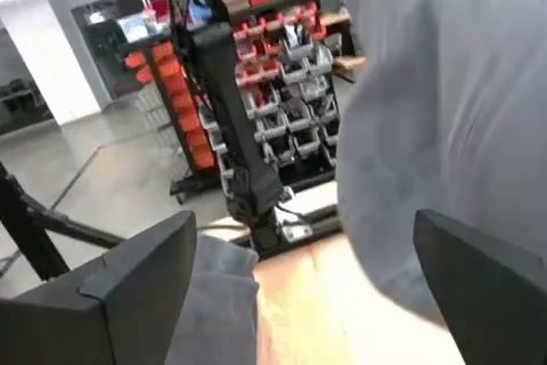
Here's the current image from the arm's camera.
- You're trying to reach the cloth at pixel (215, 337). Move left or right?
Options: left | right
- left
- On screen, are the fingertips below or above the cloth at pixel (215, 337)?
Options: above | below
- above
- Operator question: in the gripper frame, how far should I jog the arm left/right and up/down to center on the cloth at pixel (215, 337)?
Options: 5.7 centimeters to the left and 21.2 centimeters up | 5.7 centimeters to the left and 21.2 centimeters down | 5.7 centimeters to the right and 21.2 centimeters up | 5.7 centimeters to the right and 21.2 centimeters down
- 5.7 centimeters to the left and 21.2 centimeters down
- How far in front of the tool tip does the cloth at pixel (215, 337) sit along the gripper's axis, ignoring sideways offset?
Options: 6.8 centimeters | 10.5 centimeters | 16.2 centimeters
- 16.2 centimeters
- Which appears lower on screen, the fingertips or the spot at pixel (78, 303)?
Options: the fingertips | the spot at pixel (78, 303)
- the spot at pixel (78, 303)
